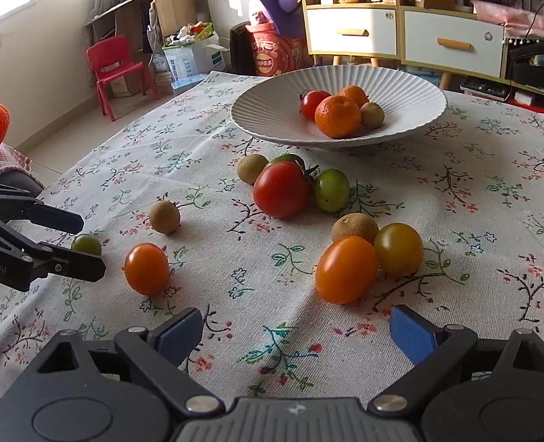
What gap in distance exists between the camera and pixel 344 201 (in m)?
0.215

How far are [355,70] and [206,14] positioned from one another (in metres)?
1.773

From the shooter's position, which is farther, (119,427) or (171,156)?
(171,156)

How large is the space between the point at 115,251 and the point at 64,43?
2.545m

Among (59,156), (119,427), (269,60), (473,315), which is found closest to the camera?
(119,427)

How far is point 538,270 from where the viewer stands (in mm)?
143

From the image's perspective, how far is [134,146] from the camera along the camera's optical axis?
0.395 metres

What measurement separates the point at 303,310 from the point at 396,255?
0.191 feet

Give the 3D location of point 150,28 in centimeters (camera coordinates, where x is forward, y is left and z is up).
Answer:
(151.3, 72.4, 111.7)

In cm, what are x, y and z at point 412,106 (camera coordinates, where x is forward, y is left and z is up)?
(28.2, -13.7, 11.6)

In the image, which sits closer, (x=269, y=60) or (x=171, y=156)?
(x=171, y=156)

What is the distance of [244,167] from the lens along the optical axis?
0.863 ft

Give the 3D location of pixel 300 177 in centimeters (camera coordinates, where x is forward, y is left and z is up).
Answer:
(21.5, -1.9, 3.0)

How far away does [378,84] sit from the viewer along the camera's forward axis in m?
0.334

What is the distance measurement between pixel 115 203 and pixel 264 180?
0.570ft

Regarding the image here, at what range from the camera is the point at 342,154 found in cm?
27.7

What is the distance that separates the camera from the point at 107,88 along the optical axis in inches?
85.92

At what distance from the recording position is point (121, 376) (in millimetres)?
73

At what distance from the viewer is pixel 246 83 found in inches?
20.11

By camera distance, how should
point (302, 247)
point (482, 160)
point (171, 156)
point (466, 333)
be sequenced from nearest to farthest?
point (466, 333)
point (302, 247)
point (482, 160)
point (171, 156)

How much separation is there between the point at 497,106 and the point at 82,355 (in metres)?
0.465

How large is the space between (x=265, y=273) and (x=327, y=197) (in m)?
0.067

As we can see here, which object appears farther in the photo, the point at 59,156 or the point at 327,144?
the point at 59,156
